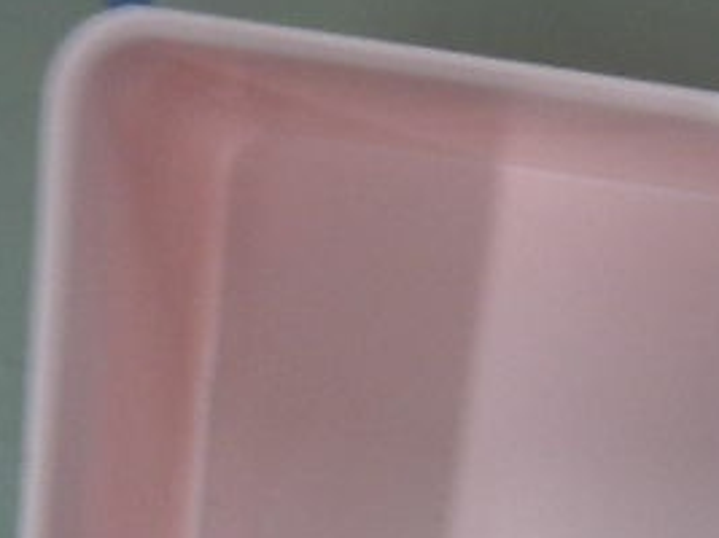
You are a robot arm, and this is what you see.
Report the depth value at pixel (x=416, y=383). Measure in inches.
~11.7 inches
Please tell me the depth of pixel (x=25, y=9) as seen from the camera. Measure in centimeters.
~29.9 centimeters
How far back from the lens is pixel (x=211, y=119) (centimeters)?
~29.0 centimeters
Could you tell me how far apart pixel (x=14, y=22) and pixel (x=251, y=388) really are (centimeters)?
~9.8 centimeters
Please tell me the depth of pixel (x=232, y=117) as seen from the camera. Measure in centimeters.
~29.1 centimeters
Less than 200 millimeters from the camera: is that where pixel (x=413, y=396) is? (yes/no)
no
